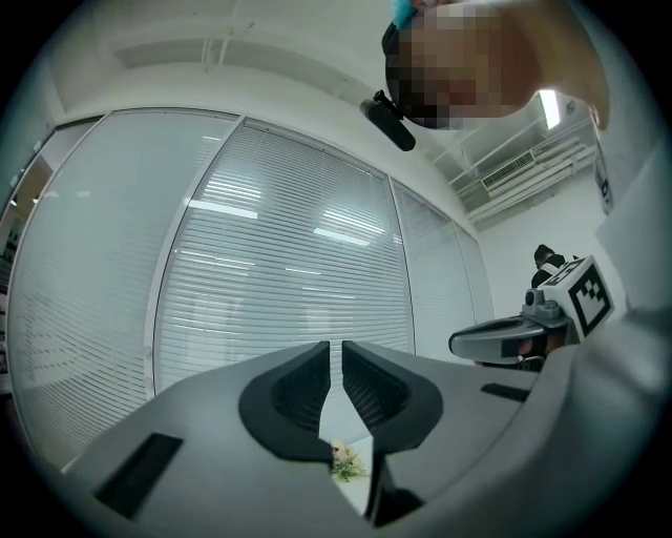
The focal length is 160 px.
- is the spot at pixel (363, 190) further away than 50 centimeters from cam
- Yes
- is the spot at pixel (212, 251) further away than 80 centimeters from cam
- No
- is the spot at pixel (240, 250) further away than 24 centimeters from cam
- Yes
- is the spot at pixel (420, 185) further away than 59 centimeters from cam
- Yes
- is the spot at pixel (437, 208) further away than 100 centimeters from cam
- Yes
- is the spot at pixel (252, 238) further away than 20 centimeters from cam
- Yes
